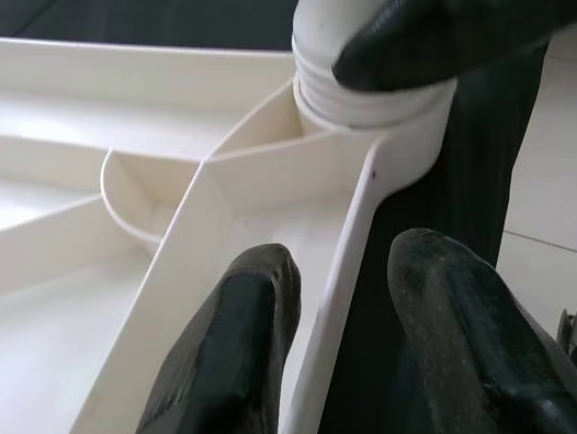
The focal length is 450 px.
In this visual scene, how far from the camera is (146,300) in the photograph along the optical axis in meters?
0.139

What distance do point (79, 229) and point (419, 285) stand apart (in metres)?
0.144

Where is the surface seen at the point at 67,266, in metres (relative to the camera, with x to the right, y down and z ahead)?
(-0.087, 0.020, 0.181)

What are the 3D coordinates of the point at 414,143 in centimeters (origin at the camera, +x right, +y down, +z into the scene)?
(4.5, -2.6, 15.6)

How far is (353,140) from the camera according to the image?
0.152 m

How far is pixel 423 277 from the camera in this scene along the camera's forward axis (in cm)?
7.6

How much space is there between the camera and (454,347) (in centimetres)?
6.5

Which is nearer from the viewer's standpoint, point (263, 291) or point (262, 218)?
point (263, 291)

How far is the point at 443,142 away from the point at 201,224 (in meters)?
0.102

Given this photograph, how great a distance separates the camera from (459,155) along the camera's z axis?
0.178 m

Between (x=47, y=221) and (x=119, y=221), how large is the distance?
3.1cm

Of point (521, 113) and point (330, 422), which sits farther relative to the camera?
point (521, 113)

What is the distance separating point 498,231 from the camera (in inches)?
6.35

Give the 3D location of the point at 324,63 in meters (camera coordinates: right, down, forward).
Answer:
(0.011, -0.047, 0.136)

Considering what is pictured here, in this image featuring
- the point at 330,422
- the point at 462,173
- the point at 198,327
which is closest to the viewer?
the point at 198,327

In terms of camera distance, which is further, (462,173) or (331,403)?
(462,173)

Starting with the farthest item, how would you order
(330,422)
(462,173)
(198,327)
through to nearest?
(462,173) → (330,422) → (198,327)

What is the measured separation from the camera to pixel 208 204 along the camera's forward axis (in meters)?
0.166

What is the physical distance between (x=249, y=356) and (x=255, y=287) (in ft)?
0.044

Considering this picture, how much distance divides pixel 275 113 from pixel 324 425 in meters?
0.109

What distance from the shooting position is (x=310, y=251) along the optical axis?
0.161 metres

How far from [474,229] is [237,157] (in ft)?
0.299

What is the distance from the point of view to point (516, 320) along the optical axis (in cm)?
6.0
